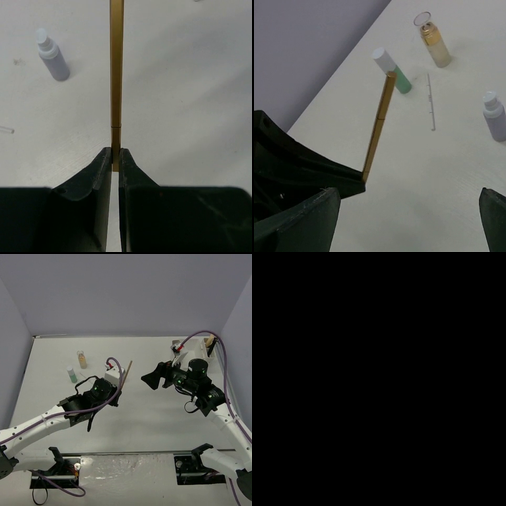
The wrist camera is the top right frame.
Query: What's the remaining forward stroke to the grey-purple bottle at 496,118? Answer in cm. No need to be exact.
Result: Around 21 cm.
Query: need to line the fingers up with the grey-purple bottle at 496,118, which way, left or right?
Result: Right.
